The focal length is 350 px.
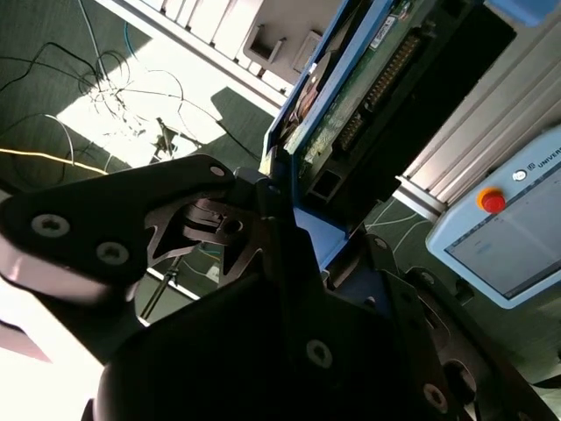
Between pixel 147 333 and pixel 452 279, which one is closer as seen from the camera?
pixel 147 333

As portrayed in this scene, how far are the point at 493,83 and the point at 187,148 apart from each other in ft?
4.10

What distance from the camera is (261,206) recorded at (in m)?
0.11

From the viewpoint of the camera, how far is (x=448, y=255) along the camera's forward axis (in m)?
0.57

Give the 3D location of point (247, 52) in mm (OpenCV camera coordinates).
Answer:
(-42, -206, 455)

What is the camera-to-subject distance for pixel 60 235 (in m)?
0.07

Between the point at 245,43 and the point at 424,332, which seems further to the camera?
the point at 245,43

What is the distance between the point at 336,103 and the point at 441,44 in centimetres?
4.4

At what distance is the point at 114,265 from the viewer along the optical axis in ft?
0.22

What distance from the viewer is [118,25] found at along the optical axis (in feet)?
4.27

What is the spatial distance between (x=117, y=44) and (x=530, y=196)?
1.44m

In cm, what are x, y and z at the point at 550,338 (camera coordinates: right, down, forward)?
(136.7, 65.7, 173.3)

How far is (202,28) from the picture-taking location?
19.14 inches

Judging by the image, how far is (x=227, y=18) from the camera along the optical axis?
476 mm

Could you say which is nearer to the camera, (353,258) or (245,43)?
(353,258)

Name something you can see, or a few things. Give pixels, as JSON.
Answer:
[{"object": "disk", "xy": [313, 89]}]

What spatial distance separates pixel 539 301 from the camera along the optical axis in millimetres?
1630

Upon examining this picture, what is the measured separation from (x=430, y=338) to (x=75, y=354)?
0.08 metres
